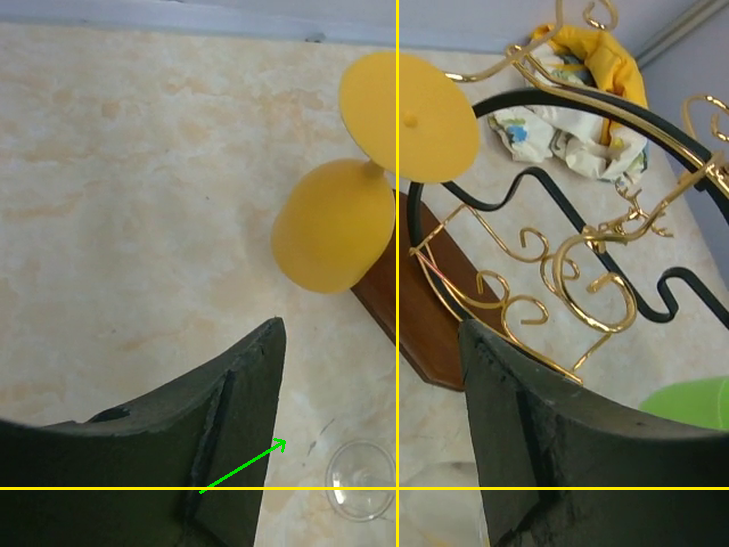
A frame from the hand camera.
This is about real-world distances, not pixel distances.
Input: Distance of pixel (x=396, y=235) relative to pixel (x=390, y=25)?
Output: approximately 30.5 cm
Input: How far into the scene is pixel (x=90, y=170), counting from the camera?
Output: approximately 38.6 cm
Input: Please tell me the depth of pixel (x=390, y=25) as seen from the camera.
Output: approximately 58.0 cm
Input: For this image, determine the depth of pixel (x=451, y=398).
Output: approximately 46.3 cm
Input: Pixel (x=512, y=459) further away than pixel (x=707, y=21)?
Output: no
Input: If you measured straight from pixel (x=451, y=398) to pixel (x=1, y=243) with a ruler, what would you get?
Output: approximately 42.0 cm
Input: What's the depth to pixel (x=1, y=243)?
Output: approximately 34.4 cm
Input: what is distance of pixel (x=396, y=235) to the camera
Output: approximately 47.1 cm
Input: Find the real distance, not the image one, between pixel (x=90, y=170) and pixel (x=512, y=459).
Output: approximately 42.3 cm
